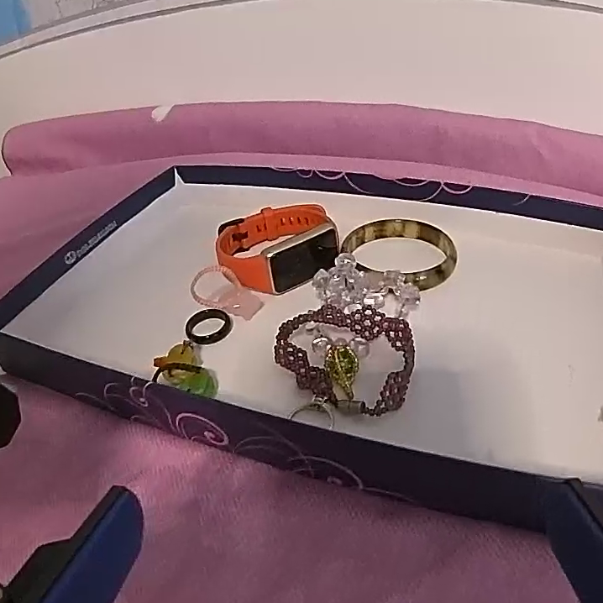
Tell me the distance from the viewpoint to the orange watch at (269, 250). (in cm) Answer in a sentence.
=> The estimated depth of the orange watch at (269, 250) from the camera is 24.0 centimeters.
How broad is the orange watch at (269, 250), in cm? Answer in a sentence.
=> The true width of the orange watch at (269, 250) is 6.3 centimeters.
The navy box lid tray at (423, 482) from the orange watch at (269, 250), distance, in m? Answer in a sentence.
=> A string stretched from the navy box lid tray at (423, 482) to the orange watch at (269, 250) would measure 0.138 meters.
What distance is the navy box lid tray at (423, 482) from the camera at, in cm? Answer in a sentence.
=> From where the picture was taken, the navy box lid tray at (423, 482) is about 15.1 centimeters away.
